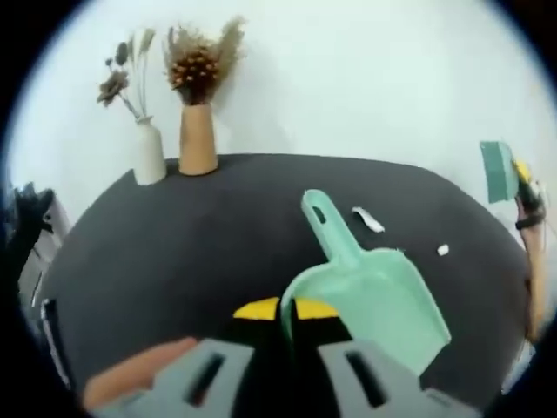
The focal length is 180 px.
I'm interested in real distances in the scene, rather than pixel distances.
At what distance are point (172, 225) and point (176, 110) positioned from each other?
1.155 feet

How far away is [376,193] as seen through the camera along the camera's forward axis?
33.0 centimetres

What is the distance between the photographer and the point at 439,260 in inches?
7.03

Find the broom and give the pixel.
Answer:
(498,171)

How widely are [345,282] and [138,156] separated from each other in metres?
0.386

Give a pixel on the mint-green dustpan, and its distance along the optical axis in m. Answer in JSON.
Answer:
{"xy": [370, 300], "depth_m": 0.122}

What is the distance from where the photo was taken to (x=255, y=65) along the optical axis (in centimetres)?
34.3

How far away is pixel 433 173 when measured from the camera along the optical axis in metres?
0.607

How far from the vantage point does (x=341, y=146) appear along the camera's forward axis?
52.3cm

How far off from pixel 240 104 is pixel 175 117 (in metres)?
0.180

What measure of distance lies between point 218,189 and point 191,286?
0.610 ft

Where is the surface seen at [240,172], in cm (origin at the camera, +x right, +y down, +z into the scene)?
(-9.3, -7.8, 35.4)

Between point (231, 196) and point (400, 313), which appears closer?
point (400, 313)

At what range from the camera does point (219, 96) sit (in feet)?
1.218

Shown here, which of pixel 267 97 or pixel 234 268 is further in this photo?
pixel 267 97

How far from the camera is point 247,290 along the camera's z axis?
0.468 feet

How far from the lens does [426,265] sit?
0.174m

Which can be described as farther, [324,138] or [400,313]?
[324,138]

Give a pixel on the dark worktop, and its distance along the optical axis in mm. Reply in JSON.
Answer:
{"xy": [174, 235], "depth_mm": 185}

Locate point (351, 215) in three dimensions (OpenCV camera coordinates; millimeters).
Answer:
(94, 6, 256)
